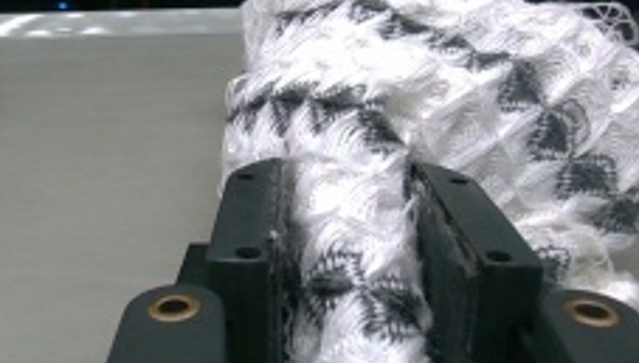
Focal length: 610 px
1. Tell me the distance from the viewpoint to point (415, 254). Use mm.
roughly 95 mm
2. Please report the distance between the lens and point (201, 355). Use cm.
roughly 6.2 cm
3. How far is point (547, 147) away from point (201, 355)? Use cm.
roughly 9.5 cm
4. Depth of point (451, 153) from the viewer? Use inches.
roughly 4.9 in
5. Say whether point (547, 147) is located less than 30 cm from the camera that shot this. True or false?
true
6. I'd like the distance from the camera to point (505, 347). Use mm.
roughly 77 mm
